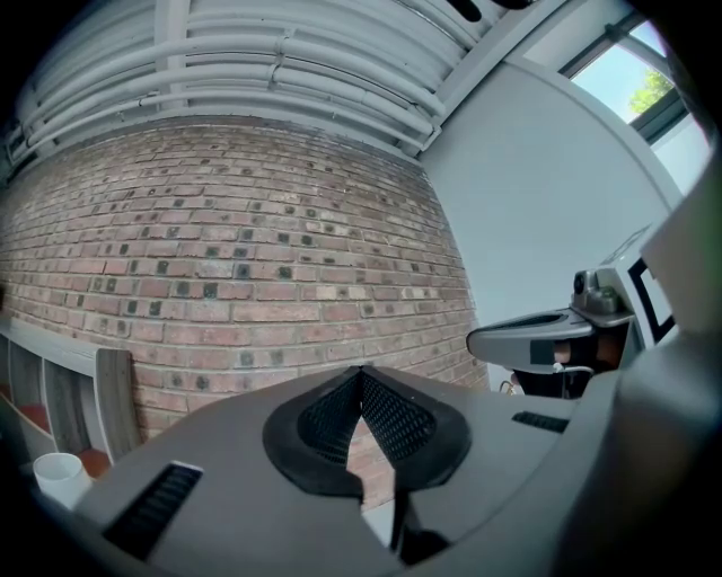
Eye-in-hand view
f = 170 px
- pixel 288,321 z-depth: 432 mm
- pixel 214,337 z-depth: 336 mm
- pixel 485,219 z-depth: 808 mm
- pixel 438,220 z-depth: 965 mm
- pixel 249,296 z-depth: 406 mm
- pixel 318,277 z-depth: 511 mm
